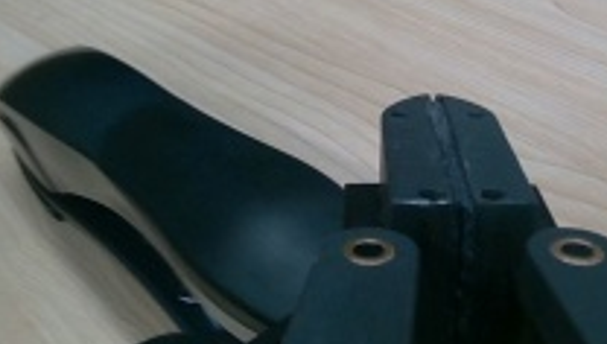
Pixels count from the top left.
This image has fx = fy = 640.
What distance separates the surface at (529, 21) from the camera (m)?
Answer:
0.308
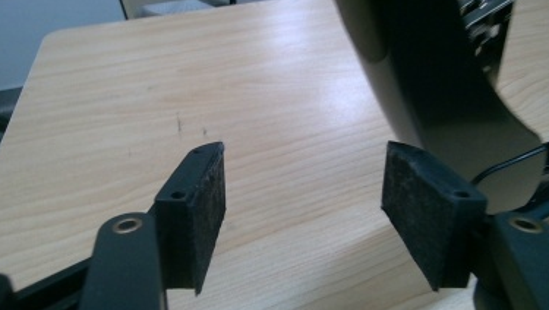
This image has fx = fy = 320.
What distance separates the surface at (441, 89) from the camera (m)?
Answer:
0.097
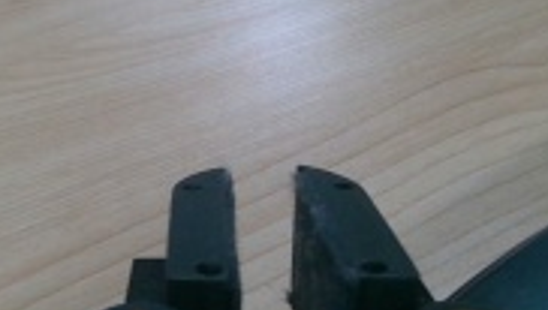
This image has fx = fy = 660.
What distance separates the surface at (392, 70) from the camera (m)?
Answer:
0.266
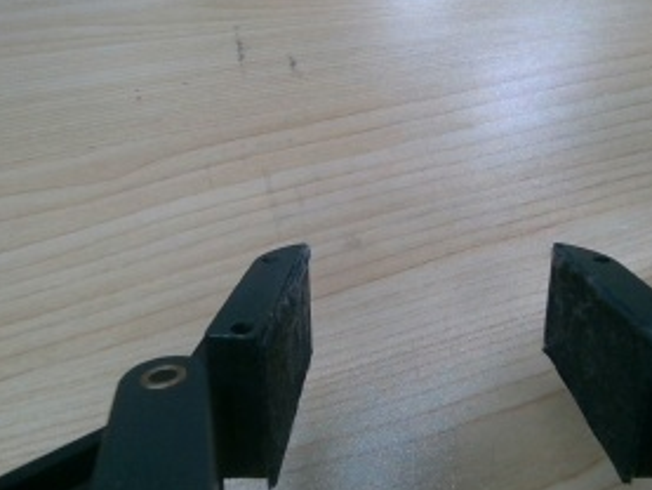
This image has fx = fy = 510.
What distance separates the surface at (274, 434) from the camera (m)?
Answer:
0.076
